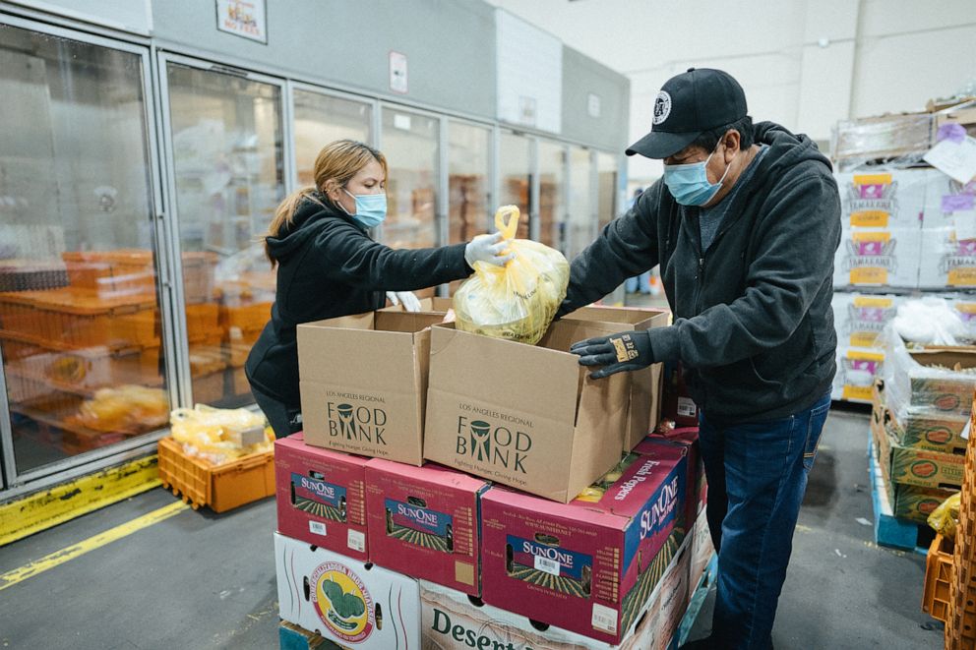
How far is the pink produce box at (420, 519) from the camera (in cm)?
145.5
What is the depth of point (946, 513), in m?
2.080
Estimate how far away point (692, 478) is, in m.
1.815
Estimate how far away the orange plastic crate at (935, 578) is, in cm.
200.8
